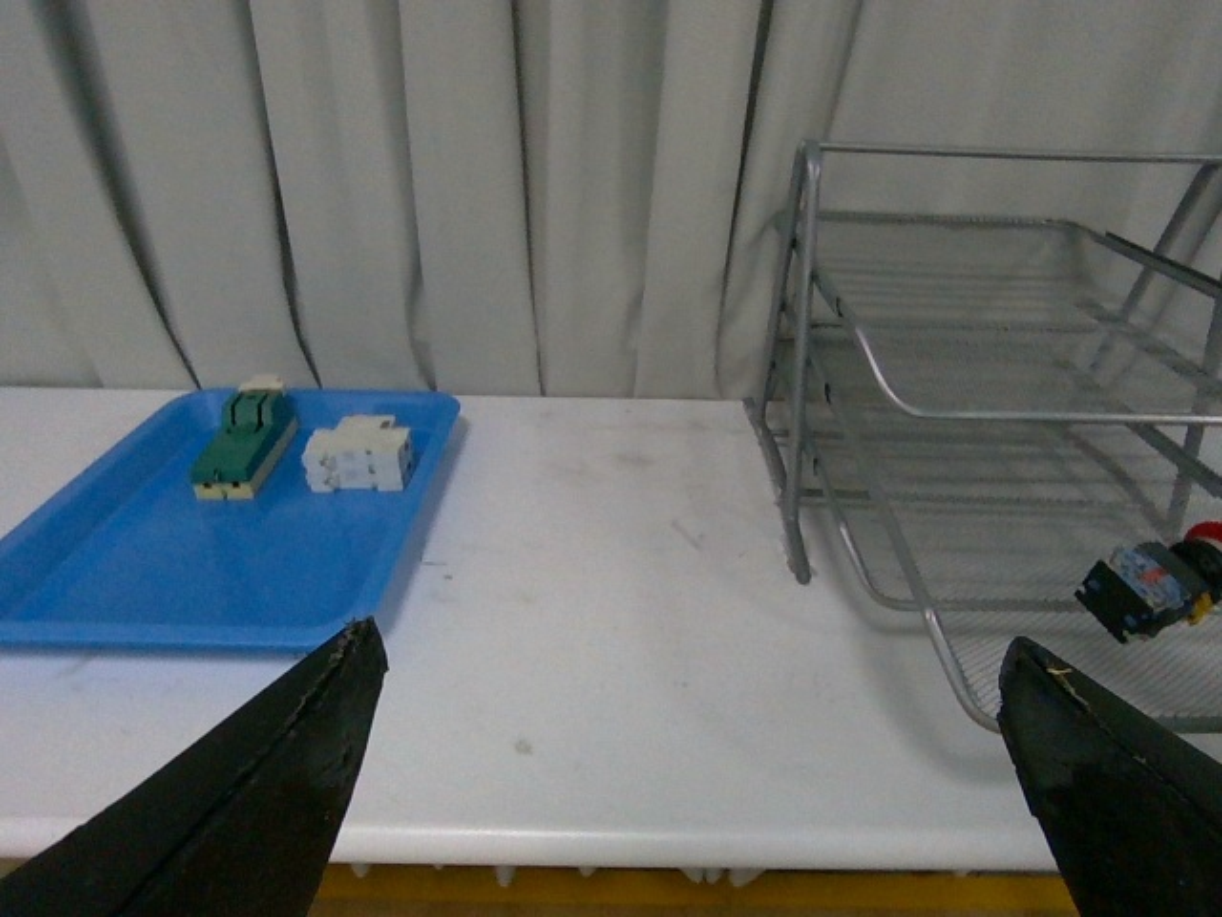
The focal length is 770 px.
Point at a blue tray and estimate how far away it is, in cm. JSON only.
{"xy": [115, 574], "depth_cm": 51.6}
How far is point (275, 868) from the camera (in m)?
0.08
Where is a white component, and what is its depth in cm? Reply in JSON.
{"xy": [358, 455], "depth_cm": 57.8}
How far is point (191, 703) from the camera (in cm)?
41.7
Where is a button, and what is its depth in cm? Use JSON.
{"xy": [1146, 577], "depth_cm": 32.5}
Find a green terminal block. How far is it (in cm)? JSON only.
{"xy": [241, 440], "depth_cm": 60.4}
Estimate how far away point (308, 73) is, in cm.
57.5
